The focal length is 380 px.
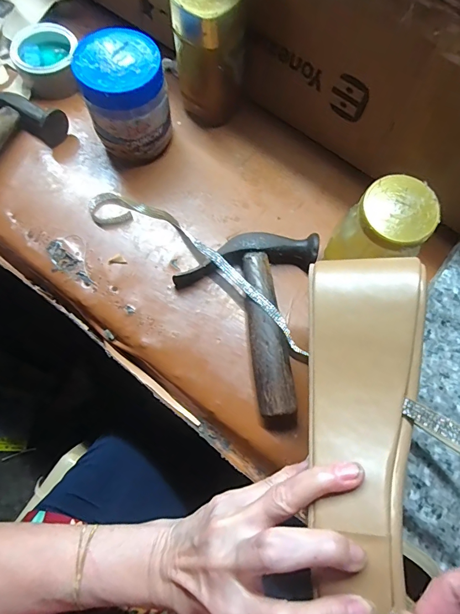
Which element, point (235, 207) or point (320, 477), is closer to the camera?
point (320, 477)

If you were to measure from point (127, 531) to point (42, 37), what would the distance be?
485 mm

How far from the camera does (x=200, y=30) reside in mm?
320

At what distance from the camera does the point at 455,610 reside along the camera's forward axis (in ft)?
0.552

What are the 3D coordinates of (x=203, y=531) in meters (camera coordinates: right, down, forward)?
(-0.016, 0.134, 0.226)

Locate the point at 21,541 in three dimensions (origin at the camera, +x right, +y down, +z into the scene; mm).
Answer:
(-142, 160, 258)

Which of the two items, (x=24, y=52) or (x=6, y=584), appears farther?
(x=24, y=52)

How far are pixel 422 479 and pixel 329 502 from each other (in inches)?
4.72

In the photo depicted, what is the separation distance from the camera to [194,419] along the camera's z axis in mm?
327

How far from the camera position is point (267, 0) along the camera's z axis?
324 mm

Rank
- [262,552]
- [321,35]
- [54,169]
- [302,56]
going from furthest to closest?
[54,169] > [302,56] > [321,35] > [262,552]

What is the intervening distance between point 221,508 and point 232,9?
0.375 metres

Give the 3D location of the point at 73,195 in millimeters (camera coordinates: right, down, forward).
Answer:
(-155, -110, 374)

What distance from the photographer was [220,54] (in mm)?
340

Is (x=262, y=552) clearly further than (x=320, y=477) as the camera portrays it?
No

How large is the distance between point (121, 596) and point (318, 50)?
0.446m

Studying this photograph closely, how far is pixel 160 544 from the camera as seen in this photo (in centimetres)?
25.2

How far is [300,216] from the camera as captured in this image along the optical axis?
0.379 metres

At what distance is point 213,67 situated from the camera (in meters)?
0.346

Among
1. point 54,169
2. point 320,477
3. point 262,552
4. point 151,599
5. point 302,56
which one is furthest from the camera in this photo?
point 54,169

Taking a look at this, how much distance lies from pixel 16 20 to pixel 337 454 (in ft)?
1.788

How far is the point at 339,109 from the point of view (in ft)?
1.180

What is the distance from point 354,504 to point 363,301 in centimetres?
11.3
